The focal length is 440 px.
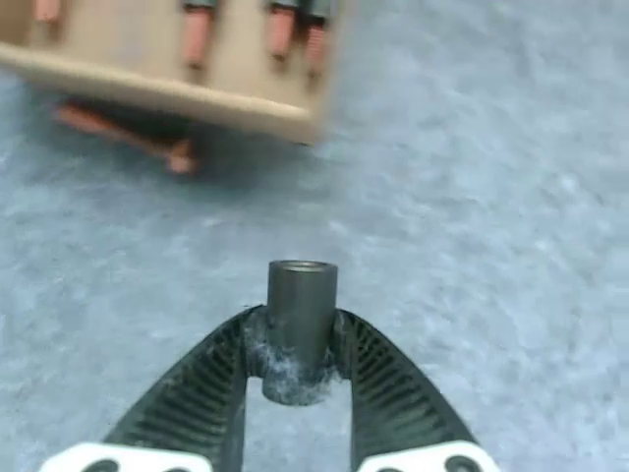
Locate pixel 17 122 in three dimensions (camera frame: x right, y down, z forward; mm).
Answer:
(-149, -55, 214)

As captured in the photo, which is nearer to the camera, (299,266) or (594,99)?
(299,266)

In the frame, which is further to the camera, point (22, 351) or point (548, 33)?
point (22, 351)

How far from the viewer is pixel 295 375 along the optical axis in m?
0.10

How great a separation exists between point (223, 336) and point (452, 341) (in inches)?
5.00

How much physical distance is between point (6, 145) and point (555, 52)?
0.26 metres

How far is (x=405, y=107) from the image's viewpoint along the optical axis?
20.1cm

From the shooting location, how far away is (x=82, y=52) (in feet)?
0.68

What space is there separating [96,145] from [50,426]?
5.46 inches

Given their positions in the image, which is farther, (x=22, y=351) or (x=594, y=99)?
(x=22, y=351)

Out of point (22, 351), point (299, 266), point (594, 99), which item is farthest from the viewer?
point (22, 351)

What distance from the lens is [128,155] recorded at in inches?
8.29

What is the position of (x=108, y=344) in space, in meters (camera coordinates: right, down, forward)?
(-0.104, 0.052, 0.213)

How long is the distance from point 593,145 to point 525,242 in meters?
0.05

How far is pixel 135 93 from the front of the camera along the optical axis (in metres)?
0.17

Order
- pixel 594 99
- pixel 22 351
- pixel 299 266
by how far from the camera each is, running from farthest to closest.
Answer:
1. pixel 22 351
2. pixel 594 99
3. pixel 299 266

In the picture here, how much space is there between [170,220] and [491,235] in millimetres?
148

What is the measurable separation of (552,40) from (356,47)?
0.09 m

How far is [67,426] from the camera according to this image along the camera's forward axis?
21.6 cm

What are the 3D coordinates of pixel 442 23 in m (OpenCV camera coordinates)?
(0.052, -0.095, 0.199)

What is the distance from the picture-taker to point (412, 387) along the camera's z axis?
0.09 m

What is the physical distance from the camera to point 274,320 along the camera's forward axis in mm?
106

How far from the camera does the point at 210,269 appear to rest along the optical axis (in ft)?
0.69
